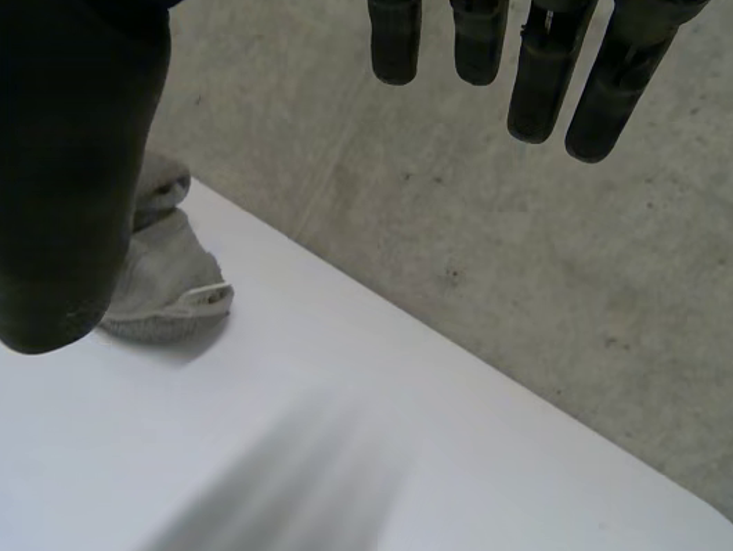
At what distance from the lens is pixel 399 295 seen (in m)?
0.714

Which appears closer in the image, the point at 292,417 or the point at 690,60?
the point at 292,417

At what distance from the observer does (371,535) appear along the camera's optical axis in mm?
328

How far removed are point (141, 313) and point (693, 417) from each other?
61.5cm

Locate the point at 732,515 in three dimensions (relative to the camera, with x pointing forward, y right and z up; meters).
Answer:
(0.640, 0.436, -0.286)

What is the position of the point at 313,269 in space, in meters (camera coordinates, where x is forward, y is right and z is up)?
(0.685, -0.066, 0.008)

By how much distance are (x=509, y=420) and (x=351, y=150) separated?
1.235ft

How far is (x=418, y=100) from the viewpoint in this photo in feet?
2.162

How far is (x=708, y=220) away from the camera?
59.0cm

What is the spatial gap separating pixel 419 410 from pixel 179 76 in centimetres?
56.2

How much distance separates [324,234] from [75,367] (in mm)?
434

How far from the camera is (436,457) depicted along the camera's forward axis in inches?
17.27

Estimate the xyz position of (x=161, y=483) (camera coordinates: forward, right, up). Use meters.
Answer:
(0.285, -0.108, -0.109)

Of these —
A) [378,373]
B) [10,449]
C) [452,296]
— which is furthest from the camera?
[452,296]

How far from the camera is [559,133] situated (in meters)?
0.618

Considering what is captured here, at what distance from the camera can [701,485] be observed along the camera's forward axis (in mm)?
646

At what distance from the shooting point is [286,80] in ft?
2.312

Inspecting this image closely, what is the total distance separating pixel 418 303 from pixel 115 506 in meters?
0.490

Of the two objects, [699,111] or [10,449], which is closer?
[10,449]

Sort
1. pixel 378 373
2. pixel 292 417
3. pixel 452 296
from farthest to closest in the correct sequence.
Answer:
pixel 452 296, pixel 378 373, pixel 292 417

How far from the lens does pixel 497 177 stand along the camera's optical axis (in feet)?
2.131

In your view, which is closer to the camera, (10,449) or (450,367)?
(10,449)

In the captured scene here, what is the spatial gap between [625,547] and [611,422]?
0.228 m
